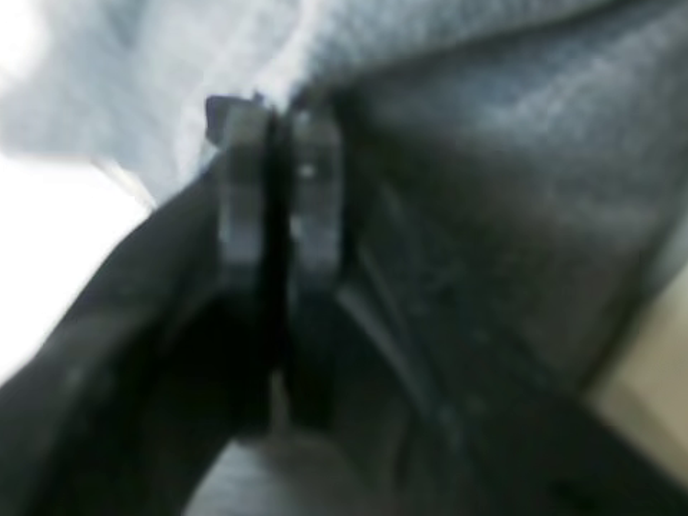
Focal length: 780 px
| the surface at column 351, row 66-to-surface at column 58, row 93 depth gap (cm) | 10 |
| d(the surface at column 351, row 66, the surface at column 27, row 83) (cm) | 15 |
| the surface at column 123, row 80 distance to camera (cm) | 22 |
| lens-to-surface at column 75, row 174 distance (cm) | 24 |
| the surface at column 58, row 93 → the surface at column 109, row 222 length (cm) | 4 |
| the surface at column 27, row 83 distance to camera (cm) | 24 |
| line length the surface at column 123, row 80 to the surface at column 75, row 174 (cm) | 4 |
